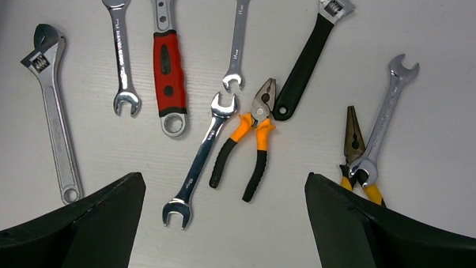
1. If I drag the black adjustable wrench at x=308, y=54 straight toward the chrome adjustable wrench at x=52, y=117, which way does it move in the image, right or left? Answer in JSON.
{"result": "left"}
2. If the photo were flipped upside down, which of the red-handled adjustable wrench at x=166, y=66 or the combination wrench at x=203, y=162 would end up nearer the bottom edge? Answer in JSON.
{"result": "the red-handled adjustable wrench"}
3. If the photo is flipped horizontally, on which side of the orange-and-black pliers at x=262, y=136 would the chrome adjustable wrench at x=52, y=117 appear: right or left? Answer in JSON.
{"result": "right"}
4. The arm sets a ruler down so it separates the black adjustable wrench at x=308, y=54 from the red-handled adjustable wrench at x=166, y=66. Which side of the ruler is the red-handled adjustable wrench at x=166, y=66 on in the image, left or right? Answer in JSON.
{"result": "left"}
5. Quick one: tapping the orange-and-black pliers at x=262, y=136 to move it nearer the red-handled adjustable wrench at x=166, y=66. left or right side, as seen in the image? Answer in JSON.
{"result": "right"}
